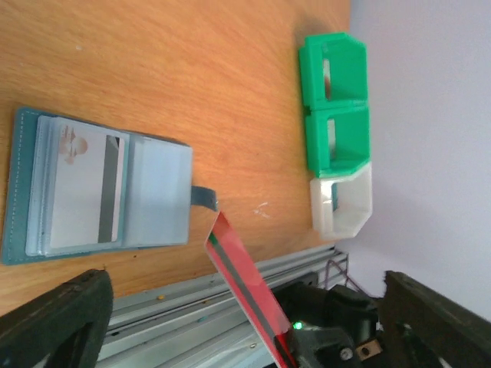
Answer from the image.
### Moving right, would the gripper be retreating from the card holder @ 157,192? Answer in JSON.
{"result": true}

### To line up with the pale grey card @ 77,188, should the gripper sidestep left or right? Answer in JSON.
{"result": "left"}

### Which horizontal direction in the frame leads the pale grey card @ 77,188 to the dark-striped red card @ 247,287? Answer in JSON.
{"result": "right"}

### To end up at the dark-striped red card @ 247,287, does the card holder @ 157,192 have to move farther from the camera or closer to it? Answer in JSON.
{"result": "closer"}

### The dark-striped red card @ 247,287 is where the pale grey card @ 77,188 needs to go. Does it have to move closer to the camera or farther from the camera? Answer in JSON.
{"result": "closer"}

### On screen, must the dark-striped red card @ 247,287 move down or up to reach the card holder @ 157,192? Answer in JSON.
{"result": "up"}

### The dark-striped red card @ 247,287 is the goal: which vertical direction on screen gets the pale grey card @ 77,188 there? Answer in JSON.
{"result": "down"}

